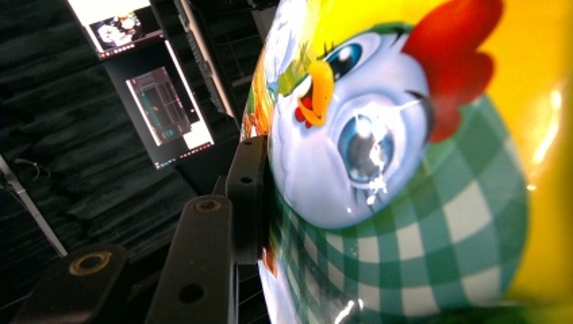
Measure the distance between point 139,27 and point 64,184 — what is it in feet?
4.221

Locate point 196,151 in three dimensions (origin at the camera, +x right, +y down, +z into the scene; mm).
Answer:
(-516, -61, 1690)

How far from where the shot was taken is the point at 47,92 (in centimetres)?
192.5

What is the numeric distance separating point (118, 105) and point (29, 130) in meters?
0.592

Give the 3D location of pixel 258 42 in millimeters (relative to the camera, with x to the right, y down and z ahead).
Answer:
(-180, -788, 1921)

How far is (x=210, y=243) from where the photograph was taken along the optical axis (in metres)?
0.070

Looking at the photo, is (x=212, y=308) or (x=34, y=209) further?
(x=34, y=209)

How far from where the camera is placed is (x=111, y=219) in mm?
2154

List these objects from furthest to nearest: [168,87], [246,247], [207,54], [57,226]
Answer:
[57,226]
[168,87]
[207,54]
[246,247]

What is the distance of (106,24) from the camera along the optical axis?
4.853 feet

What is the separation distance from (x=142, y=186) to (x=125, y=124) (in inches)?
18.11

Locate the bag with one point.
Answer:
[406, 176]

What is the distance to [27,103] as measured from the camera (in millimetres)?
1915

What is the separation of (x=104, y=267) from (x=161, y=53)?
68.28 inches

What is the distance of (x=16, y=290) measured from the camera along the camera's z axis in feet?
6.891

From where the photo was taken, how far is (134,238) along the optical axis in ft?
7.268

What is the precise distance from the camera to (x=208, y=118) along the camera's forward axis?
1.683 metres

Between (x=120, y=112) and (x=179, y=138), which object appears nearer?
(x=179, y=138)
